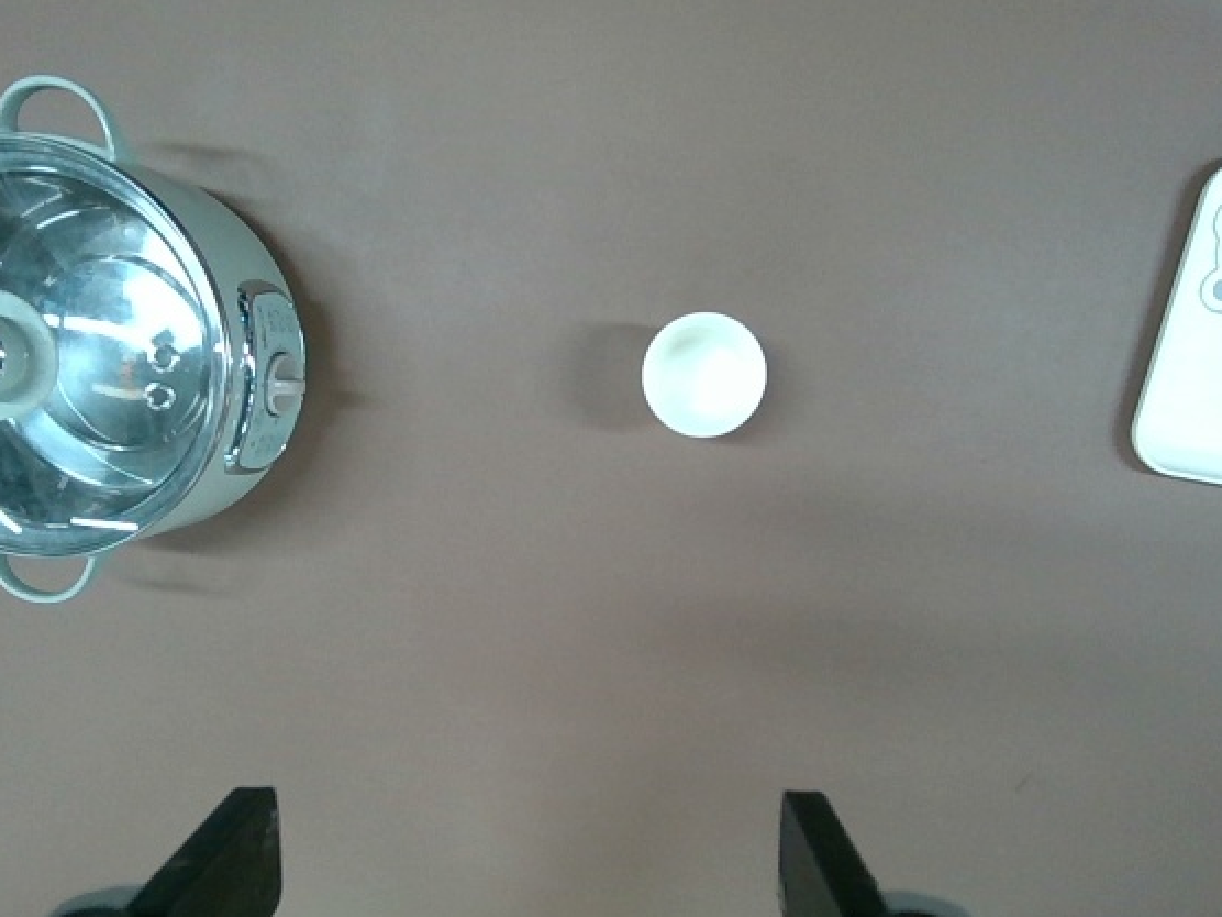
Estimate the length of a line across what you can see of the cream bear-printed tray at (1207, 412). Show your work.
Actual size: about 20.1 cm
Edges: (1206, 188), (1206, 480)
Apparent size = 480 - 188 = 292 px
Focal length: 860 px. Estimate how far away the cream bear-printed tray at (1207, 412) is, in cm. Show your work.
Depth = focal length * actual size / apparent size = 860 * 20.1 / 292 = 59.2 cm
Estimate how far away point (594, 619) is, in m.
0.646
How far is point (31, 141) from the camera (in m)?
0.470
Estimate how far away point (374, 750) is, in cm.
67.0
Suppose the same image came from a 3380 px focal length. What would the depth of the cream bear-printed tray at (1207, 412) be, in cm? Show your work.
Depth = focal length * actual size / apparent size = 3380 * 20.1 / 292 = 232.7 cm
